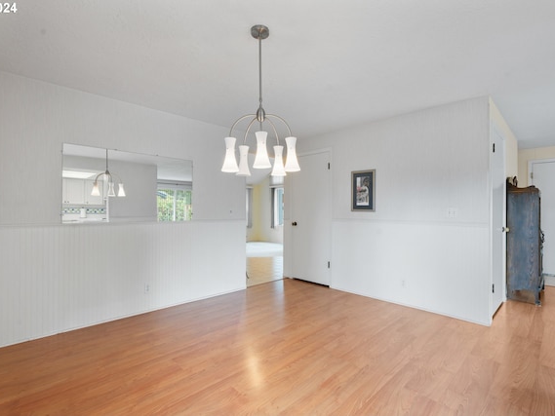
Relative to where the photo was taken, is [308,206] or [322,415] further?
[308,206]

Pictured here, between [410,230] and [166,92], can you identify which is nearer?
[166,92]

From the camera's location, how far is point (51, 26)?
1.90 m

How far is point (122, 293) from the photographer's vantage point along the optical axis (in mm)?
3193

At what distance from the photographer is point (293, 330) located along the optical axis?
279 centimetres

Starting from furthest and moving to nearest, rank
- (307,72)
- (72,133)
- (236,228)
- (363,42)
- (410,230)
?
(236,228)
(410,230)
(72,133)
(307,72)
(363,42)

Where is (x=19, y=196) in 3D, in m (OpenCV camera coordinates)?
(-2.34, -0.11, 2.63)

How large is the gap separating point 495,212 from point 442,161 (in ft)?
2.73

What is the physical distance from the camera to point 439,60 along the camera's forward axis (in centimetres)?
224

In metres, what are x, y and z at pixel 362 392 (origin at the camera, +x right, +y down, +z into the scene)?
(0.56, 1.22, 1.85)

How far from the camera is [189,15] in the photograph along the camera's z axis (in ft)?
5.79

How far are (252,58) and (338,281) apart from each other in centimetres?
325

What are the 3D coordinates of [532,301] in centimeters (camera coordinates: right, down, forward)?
(332, 122, 359)

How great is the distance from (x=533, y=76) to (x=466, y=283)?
2.08 metres

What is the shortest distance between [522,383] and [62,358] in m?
3.47

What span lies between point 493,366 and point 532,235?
236 cm

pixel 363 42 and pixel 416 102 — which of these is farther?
pixel 416 102

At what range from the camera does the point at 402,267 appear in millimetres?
3540

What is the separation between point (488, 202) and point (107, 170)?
13.4 feet

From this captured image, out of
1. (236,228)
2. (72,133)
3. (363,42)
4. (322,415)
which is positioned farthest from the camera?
(236,228)

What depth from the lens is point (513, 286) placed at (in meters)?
3.67

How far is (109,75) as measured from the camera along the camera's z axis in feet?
8.48

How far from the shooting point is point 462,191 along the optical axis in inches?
120
